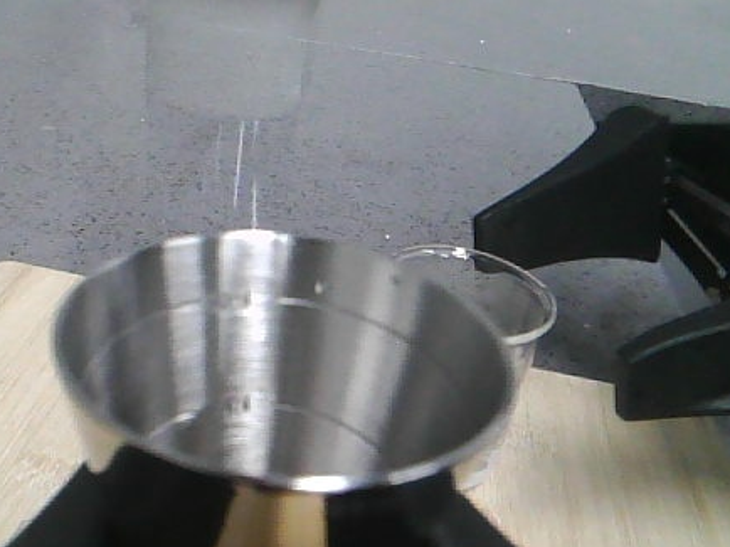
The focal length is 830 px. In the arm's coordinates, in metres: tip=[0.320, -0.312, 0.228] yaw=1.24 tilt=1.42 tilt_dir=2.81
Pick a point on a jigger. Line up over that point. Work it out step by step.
Jigger: at (286, 386)
Spot straight below the gripper: (258, 484)
Error right in the image ~ 0.002 m
Error up in the image ~ 0.003 m
Image right, in the arm's axes = (cos(yaw), sin(yaw)) = (cos(1.24), sin(1.24)) = (0.325, 0.946)
Image up, in the arm's axes = (-sin(yaw), cos(yaw)) = (-0.946, 0.325)
Move = error right * image right + error up * image up = 0.002 * (0.325, 0.946) + 0.003 * (-0.946, 0.325) = (-0.002, 0.003) m
New position = tip + move = (0.320, -0.312) + (-0.002, 0.003) = (0.318, -0.309) m
Length of the move = sqrt((-0.002)**2 + 0.003**2) = 0.004 m
Lined up already (within 0.02 m)? 0.004 < 0.02, so yes
